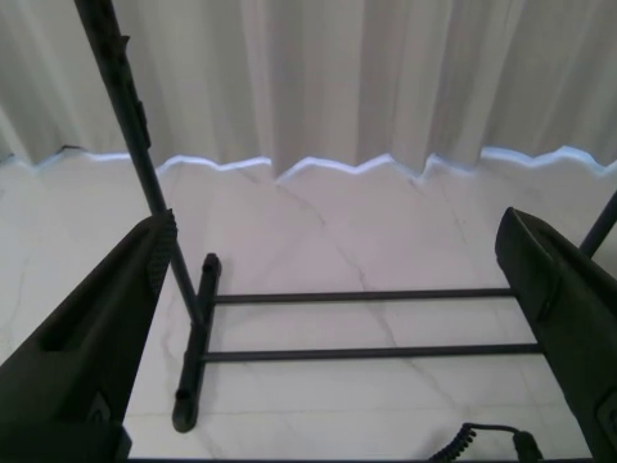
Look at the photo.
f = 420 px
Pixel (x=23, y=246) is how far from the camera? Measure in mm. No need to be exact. 1090 millimeters
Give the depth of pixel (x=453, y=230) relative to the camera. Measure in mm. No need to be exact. 1117 millimeters
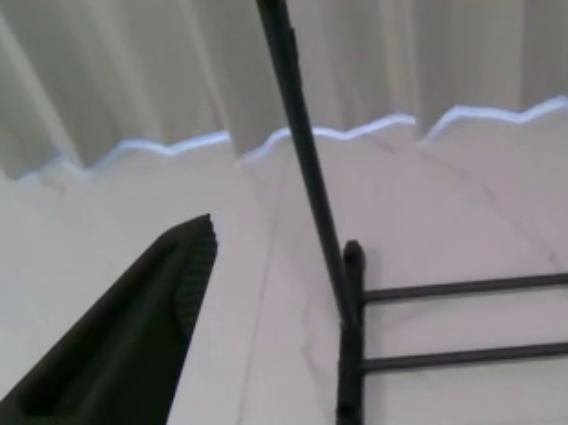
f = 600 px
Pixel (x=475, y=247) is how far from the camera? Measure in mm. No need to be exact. 1062 millimeters
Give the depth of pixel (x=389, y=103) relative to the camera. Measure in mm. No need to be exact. 1380 millimeters
